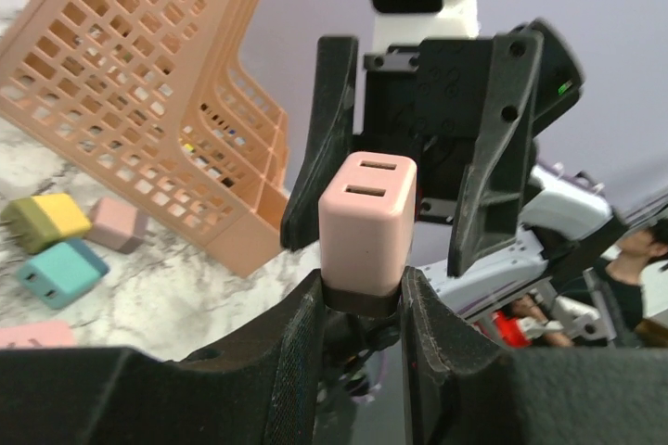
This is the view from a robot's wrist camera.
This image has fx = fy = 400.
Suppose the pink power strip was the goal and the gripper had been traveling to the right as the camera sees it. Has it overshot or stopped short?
Overshot
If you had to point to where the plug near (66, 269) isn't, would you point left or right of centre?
Right
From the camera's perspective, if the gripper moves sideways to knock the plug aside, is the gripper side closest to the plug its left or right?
Left
